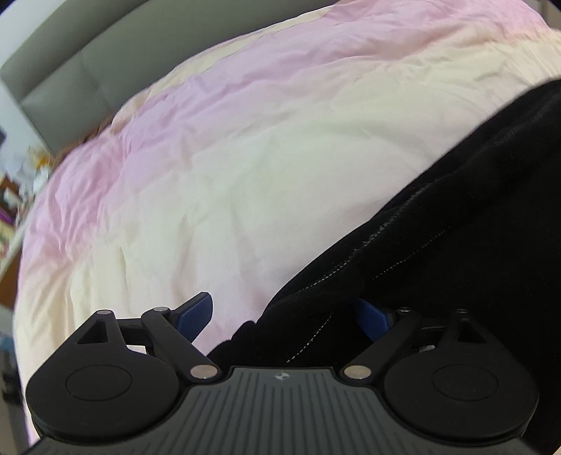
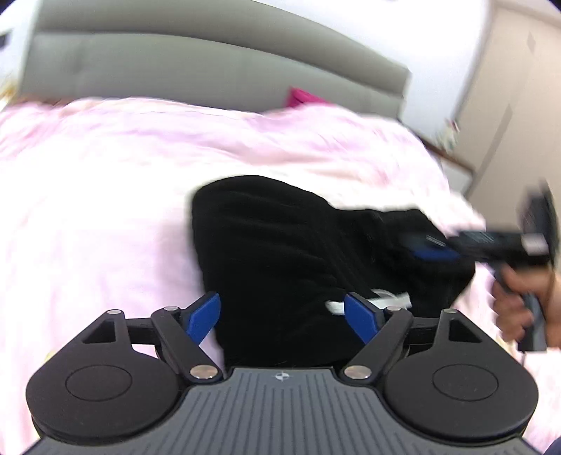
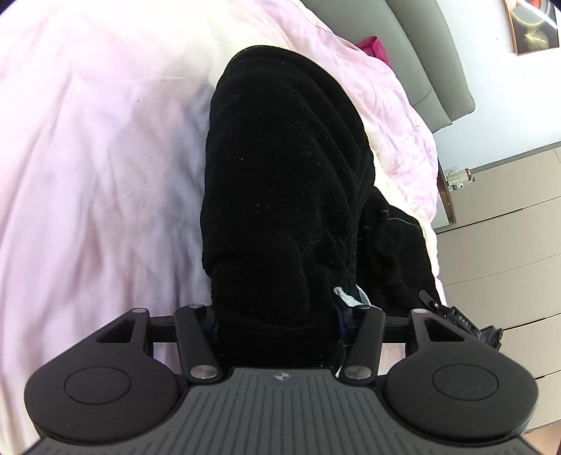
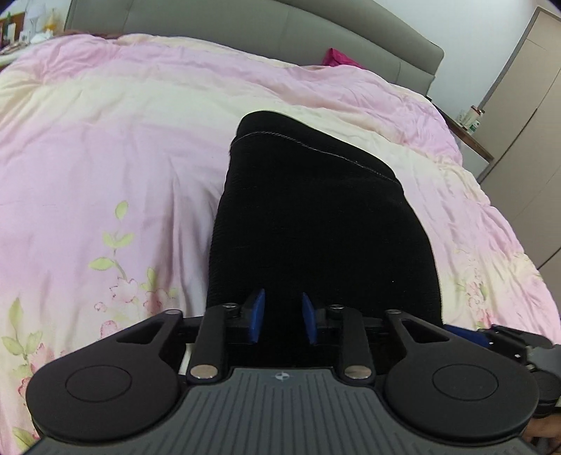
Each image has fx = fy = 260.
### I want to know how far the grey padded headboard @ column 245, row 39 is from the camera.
799 mm.

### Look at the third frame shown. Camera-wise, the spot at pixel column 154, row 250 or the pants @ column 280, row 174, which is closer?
The pants @ column 280, row 174.

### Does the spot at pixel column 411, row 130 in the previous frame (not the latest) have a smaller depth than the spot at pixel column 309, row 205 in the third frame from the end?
No.

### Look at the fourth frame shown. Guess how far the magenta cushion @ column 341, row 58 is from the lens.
856 mm.

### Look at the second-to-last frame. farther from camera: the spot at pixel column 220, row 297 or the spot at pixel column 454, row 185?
The spot at pixel column 454, row 185.

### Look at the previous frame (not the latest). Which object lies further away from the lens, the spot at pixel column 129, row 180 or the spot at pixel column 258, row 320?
The spot at pixel column 129, row 180.

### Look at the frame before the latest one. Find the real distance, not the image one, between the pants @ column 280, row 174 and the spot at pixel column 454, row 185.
1648 mm.

